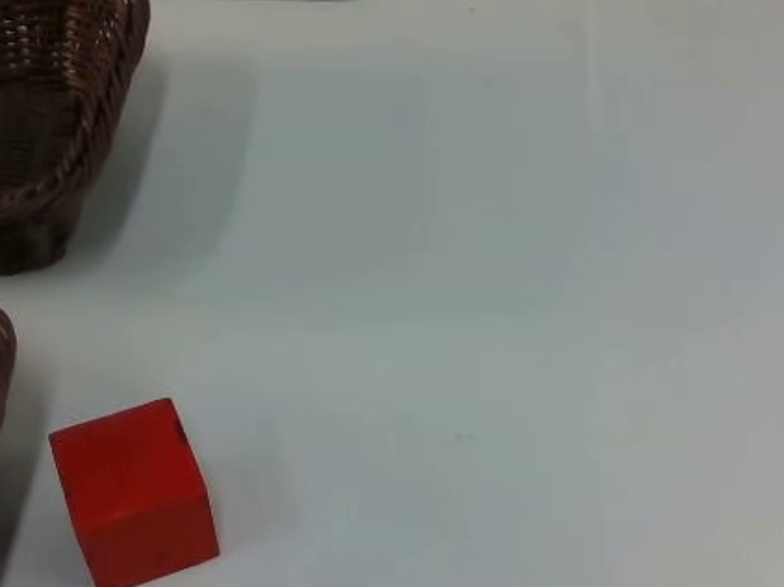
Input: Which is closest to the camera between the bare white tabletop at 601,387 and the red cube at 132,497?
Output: the red cube
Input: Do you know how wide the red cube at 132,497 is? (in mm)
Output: 48 mm
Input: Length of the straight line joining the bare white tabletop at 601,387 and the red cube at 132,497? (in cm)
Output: 21.3 cm
